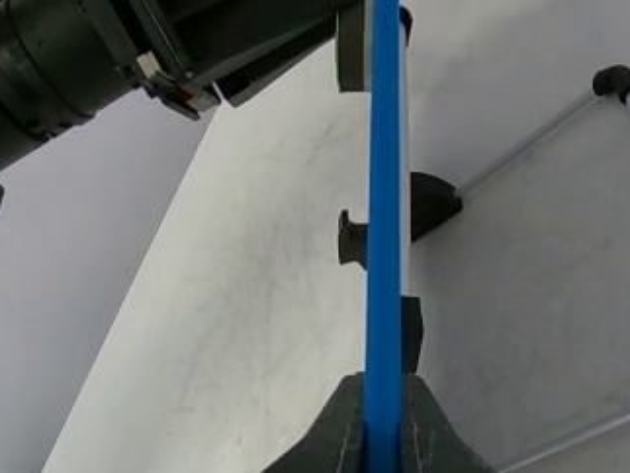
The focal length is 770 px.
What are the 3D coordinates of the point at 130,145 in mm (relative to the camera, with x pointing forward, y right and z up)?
(806, -185, 90)

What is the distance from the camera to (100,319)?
835mm

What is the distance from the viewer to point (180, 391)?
1.909 ft

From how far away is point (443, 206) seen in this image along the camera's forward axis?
0.382 metres

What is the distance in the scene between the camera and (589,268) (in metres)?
0.295

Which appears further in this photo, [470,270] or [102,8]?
[470,270]

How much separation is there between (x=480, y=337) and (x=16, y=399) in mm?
637

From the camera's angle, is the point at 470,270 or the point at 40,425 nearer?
the point at 470,270

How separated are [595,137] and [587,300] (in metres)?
0.077

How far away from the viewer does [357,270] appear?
0.443m

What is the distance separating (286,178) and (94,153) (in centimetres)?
29.8

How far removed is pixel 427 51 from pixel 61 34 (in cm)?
23.1

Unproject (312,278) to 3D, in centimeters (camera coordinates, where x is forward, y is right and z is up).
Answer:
(48.3, -0.1, -2.7)

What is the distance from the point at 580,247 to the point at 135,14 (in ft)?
0.654

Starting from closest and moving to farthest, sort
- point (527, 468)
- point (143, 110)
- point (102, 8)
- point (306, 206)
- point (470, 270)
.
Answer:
point (527, 468)
point (102, 8)
point (470, 270)
point (306, 206)
point (143, 110)

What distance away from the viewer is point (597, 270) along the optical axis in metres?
0.291

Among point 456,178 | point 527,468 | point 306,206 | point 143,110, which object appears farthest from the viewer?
point 143,110

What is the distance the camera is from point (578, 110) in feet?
1.115

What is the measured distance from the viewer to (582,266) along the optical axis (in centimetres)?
29.9

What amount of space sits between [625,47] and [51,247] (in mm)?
623

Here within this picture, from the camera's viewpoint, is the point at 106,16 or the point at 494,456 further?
the point at 106,16

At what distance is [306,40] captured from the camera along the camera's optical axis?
0.347 meters

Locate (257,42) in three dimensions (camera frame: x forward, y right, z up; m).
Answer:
(0.325, -0.023, 0.079)
